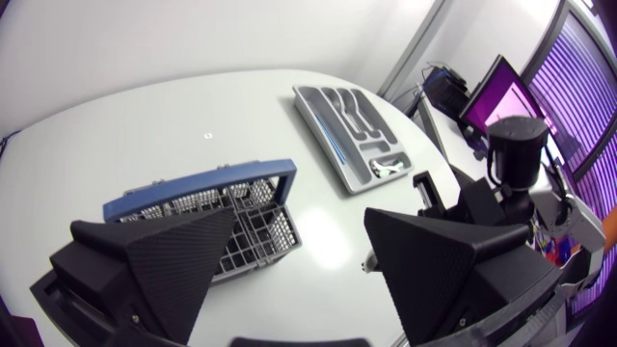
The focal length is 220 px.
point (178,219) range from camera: 2.6 inches
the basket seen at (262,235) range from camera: 11.0 inches
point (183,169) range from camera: 16.0 inches
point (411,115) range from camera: 54.9 inches
